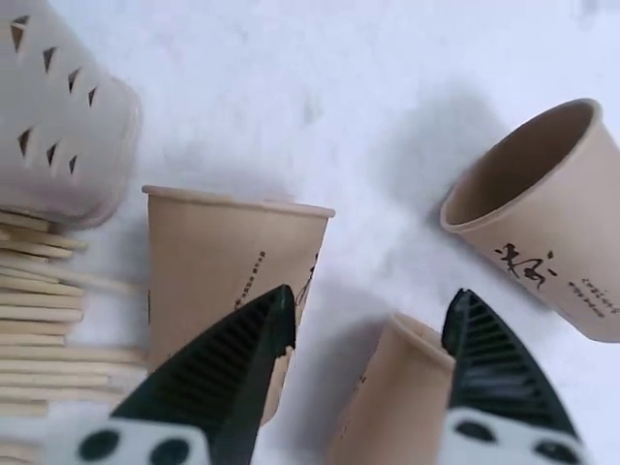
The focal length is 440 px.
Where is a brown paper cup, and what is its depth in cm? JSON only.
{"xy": [223, 251], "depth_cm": 14.3}
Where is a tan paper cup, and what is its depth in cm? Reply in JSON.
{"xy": [392, 421], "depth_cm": 15.9}
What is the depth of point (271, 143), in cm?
21.4
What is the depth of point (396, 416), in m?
0.158
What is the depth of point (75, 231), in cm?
20.3
